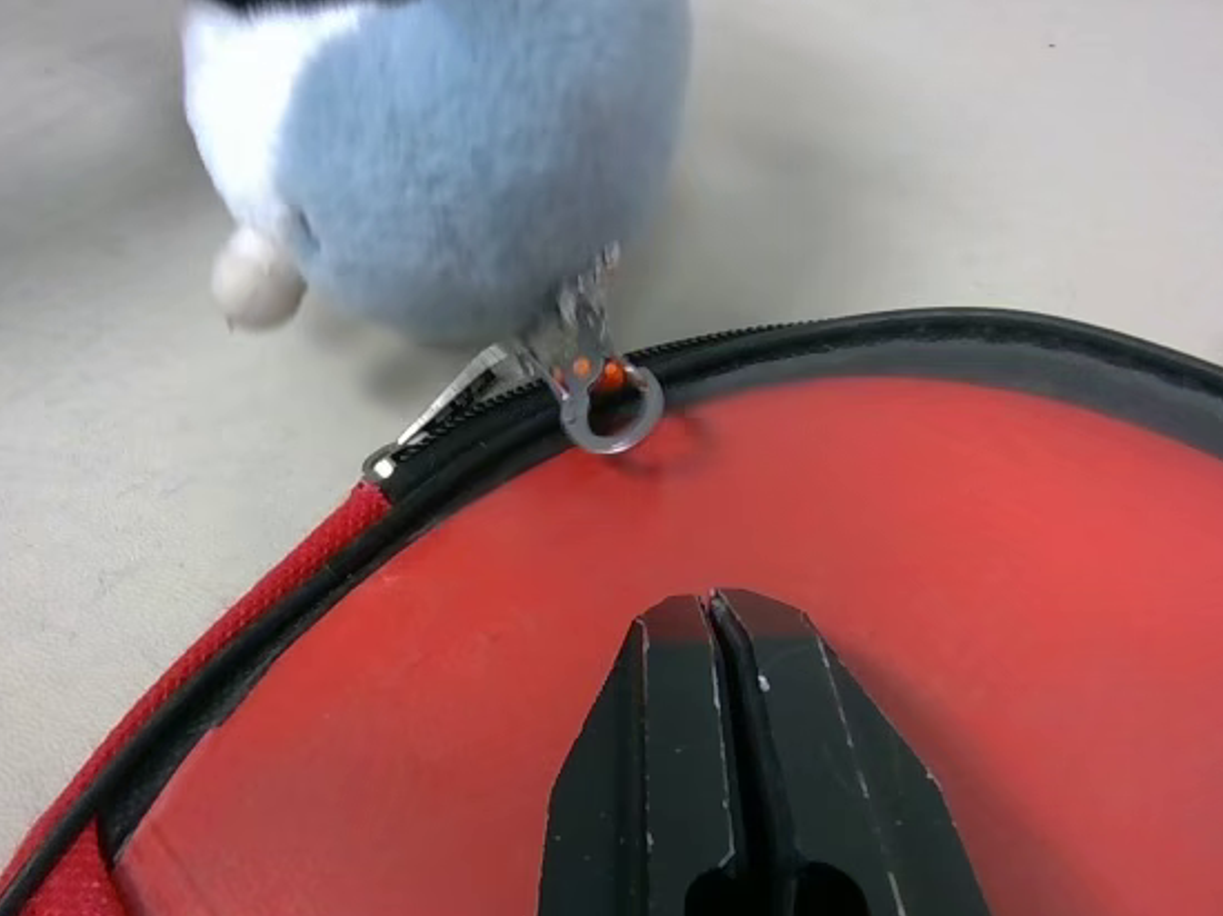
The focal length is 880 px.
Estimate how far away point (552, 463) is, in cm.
11.9
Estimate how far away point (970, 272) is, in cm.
16.7
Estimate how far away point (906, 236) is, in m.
0.175
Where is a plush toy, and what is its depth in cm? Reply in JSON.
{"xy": [428, 156], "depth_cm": 10.4}
